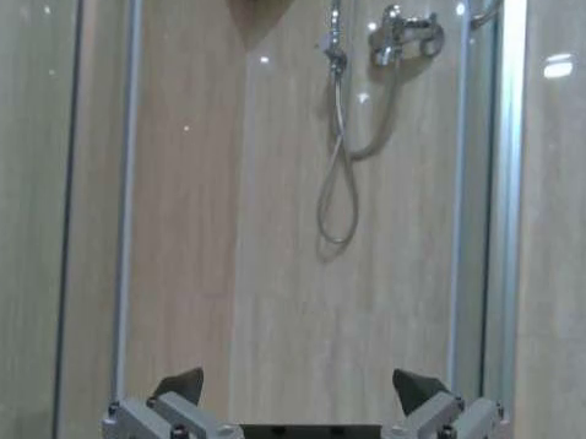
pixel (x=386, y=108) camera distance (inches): 48.0
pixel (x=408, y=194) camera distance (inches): 45.8
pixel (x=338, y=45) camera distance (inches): 51.1
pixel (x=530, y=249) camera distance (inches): 39.3
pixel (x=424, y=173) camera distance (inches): 45.2
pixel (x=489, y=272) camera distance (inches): 26.5
